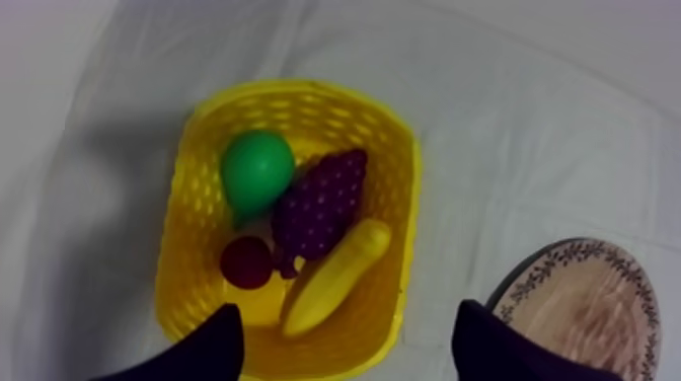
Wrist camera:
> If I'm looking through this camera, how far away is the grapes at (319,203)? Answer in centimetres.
~33.9 centimetres
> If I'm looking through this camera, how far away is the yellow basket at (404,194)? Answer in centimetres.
~30.7 centimetres
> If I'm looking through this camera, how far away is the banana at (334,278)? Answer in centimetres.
~32.9 centimetres
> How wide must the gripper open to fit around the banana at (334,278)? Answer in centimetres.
~3.4 centimetres
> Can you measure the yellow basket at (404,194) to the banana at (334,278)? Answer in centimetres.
~9.3 centimetres
